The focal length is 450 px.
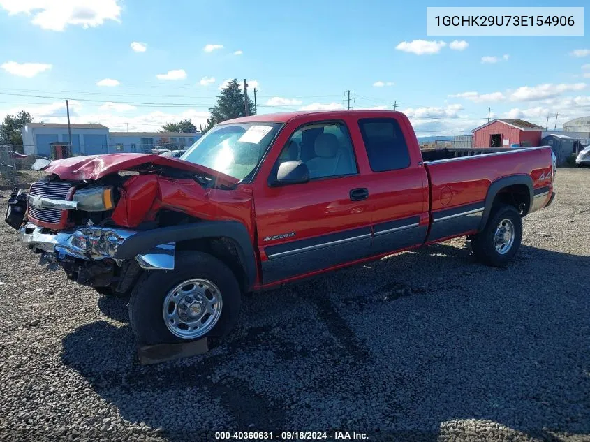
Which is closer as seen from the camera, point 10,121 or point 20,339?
point 20,339

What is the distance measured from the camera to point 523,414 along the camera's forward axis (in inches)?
110

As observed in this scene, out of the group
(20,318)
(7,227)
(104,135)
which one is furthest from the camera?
(104,135)

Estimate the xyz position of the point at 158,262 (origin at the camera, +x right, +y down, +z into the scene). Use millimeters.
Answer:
(-994, 304, 3236)

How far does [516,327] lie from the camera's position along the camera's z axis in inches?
159

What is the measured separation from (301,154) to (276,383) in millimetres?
2095

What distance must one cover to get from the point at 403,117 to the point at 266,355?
3.05 m

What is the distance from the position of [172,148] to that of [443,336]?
52.8 m

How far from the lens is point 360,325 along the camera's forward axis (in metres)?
4.09

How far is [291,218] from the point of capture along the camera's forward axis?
12.8 feet

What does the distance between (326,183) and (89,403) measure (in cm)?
254

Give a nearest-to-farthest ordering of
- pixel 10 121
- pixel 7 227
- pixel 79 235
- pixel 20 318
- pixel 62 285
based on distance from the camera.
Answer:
1. pixel 79 235
2. pixel 20 318
3. pixel 62 285
4. pixel 7 227
5. pixel 10 121

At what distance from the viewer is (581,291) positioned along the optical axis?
4.92 m

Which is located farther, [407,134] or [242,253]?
[407,134]

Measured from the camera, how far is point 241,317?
4.30m

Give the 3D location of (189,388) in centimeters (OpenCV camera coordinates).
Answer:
(-74, 117, 311)

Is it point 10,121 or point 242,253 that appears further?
point 10,121

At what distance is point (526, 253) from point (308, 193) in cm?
426

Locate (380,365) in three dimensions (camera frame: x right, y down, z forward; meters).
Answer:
(0.65, 1.10, 3.38)

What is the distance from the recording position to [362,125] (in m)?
4.58

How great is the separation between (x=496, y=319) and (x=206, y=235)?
281 centimetres

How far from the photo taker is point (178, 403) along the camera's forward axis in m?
2.93

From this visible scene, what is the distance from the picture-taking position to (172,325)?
352cm
